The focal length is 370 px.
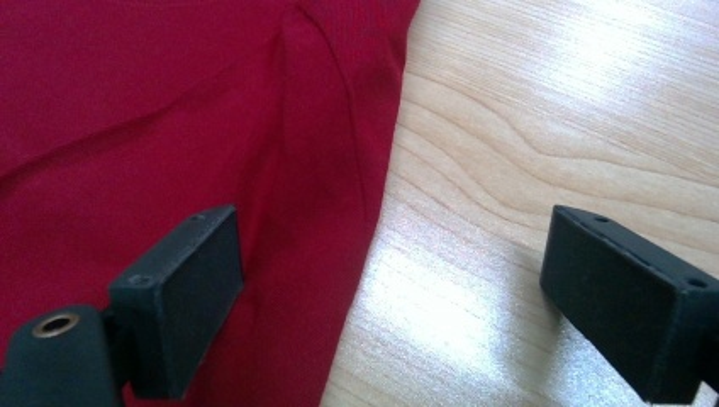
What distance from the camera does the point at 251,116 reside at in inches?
4.95

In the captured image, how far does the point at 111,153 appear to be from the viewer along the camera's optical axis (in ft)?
0.384

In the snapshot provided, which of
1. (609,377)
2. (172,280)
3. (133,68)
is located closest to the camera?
(172,280)

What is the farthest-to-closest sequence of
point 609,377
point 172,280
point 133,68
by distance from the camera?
1. point 133,68
2. point 609,377
3. point 172,280

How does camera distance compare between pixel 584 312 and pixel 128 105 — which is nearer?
pixel 584 312

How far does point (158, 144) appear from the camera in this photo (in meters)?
0.119

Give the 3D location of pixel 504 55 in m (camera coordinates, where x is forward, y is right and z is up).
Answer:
(0.145, 0.058, 0.058)

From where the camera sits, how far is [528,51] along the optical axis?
0.145 metres

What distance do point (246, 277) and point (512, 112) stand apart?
107mm

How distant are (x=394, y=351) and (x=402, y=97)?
0.282 ft

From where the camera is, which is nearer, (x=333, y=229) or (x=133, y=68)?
(x=333, y=229)

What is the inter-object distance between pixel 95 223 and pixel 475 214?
11.1 centimetres

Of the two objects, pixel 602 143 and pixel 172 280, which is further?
pixel 602 143

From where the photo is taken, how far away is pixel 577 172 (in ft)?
0.402

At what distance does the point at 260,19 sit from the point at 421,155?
3.60 inches

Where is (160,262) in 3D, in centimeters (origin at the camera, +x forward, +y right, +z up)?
(6.6, -3.6, -1.1)

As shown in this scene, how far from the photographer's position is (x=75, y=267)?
9.8 cm

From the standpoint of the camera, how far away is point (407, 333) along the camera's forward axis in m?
0.102

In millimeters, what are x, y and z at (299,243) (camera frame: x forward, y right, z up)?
(98, -16, -11)

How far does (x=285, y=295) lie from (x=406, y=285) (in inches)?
1.40

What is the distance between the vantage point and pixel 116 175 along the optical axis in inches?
4.37

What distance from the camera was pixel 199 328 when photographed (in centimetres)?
7.1

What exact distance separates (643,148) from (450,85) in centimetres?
6.9
